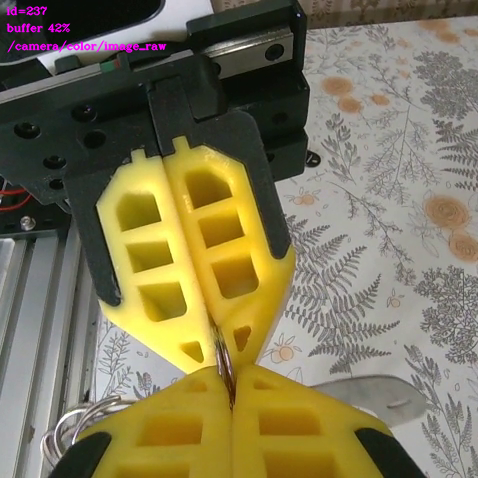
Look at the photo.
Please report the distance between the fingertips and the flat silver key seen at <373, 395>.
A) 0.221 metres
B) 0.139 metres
A
